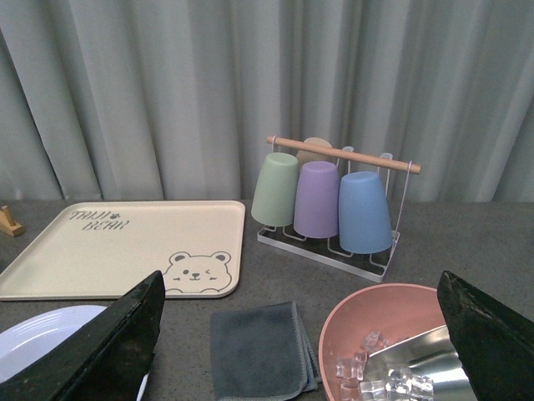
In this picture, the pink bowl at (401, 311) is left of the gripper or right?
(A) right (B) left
(A) right
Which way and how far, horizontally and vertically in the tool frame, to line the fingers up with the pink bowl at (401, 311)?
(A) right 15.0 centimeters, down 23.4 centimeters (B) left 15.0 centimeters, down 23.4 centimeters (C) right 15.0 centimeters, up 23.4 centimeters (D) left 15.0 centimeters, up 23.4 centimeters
(A) right 15.0 centimeters, down 23.4 centimeters
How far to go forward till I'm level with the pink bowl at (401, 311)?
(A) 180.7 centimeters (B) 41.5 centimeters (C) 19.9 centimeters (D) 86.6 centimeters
(C) 19.9 centimeters
